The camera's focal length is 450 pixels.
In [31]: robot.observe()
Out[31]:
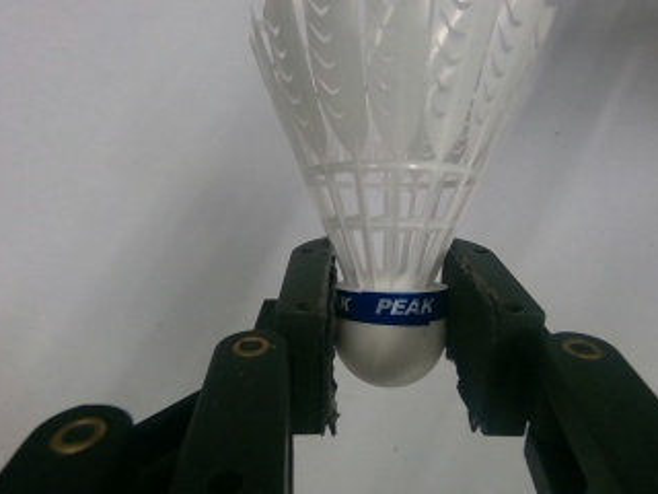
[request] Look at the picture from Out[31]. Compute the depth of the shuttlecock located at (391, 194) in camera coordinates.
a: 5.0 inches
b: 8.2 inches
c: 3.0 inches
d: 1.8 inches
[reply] c
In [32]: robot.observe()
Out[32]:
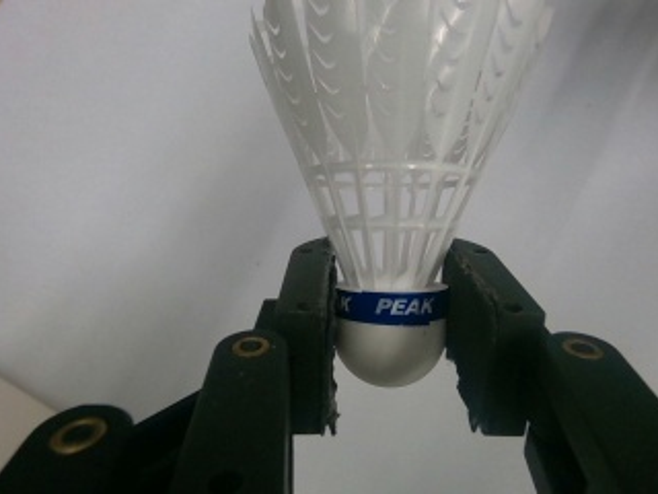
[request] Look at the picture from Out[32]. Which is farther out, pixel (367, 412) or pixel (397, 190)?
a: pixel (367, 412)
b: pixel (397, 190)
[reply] a
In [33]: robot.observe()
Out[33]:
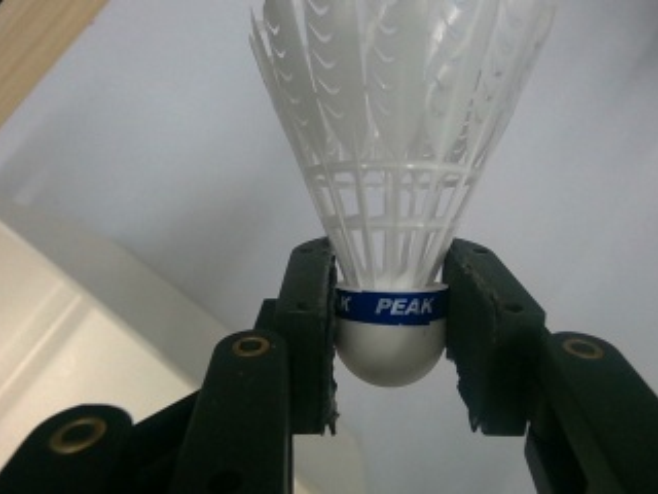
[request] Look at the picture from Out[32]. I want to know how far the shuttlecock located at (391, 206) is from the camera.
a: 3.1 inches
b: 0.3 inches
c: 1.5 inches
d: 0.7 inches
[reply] a
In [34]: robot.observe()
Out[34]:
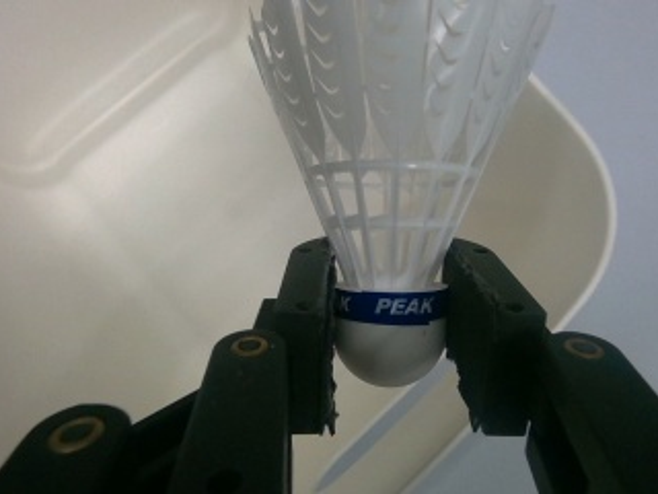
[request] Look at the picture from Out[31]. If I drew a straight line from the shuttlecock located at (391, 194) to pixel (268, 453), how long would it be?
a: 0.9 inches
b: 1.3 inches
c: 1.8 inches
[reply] c
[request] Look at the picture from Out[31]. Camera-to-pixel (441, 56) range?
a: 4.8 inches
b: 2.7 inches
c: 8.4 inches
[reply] b
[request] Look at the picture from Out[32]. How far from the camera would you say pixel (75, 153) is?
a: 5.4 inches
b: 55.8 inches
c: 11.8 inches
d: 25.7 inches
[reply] c
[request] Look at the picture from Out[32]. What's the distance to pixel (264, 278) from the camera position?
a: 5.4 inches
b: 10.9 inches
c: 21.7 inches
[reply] b
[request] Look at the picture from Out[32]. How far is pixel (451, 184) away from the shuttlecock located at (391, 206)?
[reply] 0.5 inches
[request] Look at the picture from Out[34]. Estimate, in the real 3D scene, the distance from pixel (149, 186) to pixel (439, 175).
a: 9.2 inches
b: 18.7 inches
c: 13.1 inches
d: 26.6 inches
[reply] a
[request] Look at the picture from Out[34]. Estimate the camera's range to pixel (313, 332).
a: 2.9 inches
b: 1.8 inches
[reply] a
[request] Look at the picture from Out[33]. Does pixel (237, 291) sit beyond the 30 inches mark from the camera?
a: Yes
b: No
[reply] b
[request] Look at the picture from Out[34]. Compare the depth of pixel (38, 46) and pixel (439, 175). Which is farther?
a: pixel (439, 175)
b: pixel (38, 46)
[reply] b
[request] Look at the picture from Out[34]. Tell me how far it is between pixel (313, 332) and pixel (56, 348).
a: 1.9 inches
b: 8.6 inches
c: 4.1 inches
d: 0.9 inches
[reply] b
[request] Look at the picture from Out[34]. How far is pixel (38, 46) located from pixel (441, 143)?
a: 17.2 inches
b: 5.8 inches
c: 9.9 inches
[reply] c
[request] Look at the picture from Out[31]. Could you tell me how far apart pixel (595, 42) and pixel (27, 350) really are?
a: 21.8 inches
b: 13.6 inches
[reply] b
